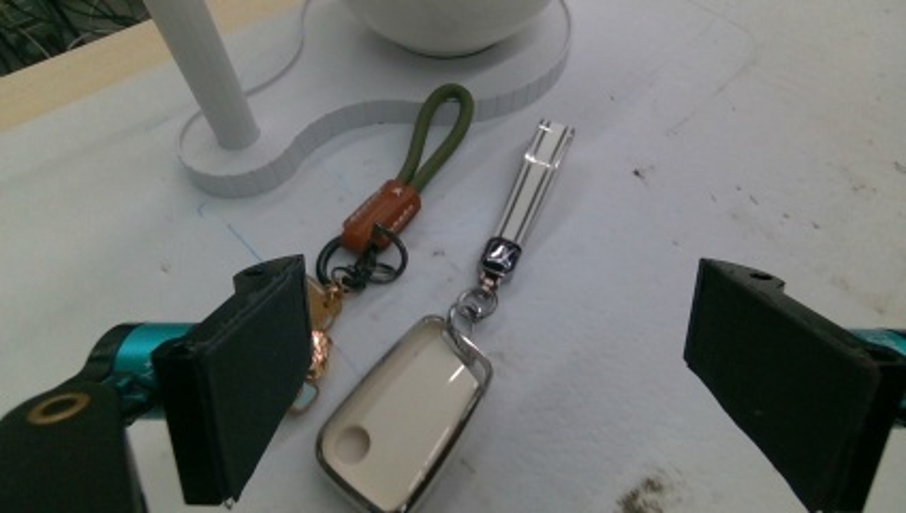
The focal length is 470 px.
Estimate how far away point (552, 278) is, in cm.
20.5
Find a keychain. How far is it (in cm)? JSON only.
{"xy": [392, 432], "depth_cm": 15.7}
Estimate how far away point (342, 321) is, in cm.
19.1
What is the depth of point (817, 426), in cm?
6.8
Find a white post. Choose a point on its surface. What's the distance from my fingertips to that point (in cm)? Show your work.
Where the fingertips would meet: at (492, 286), depth ≈ 11.4 cm
White post: at (214, 92), depth ≈ 19.8 cm
Forward = object depth − fingertip depth = 19.8 − 11.4 = 8.4 cm
Right of the fingertips ≈ -11.2 cm
Down from the fingertips ≈ -7.8 cm
Total distance = √(forward² + right² + down²) = √(8.4² + (-11.2)² + (-7.8)²) = 16.0 cm
